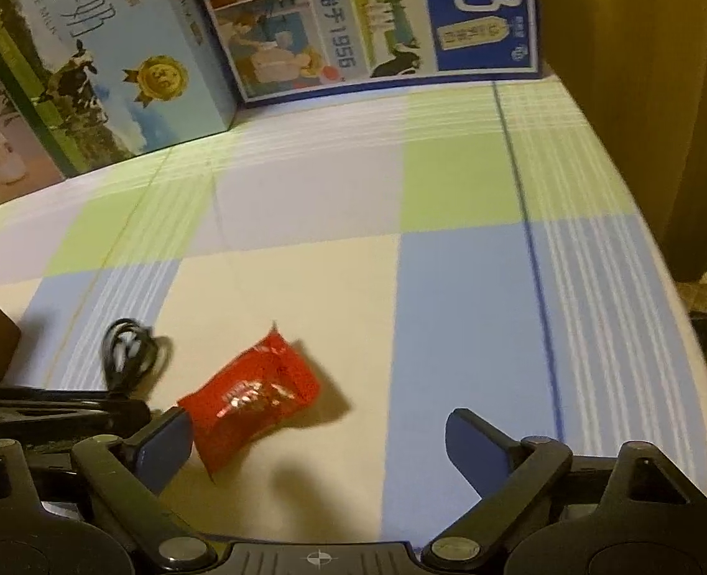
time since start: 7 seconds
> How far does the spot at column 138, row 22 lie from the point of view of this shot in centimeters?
30.7cm
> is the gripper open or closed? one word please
open
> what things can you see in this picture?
there's a small shiny red packet, a coiled black cable, some printed boxes with cows on them, a checked tablecloth and the black gripper.
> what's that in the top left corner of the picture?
it's a light blue printed box with a cow and a gold medal on it.
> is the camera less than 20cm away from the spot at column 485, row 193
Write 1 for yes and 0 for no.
0
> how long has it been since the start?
it's been 7 seconds since the start.
